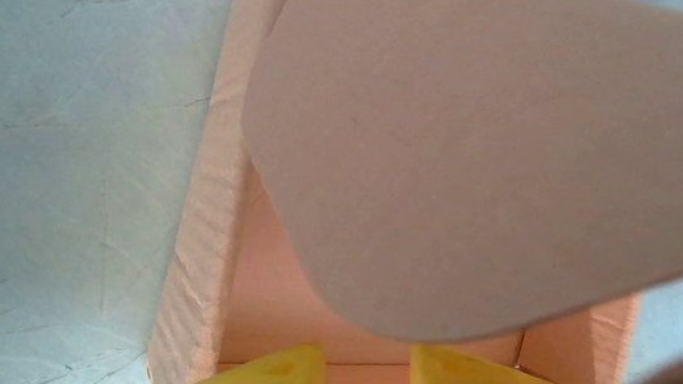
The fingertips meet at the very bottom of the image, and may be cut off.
<question>For the paper box at x=477, y=84, give the up-or-down offset from the gripper's boresight in the wrist image.</question>
<answer>up by 5.5 centimeters</answer>
<question>Which way should the end effector shift to line up with the paper box at x=477, y=84, left or right?</question>
<answer>right</answer>
<question>How far from the camera would you say the paper box at x=477, y=84 is?</question>
<answer>about 6.7 centimeters</answer>
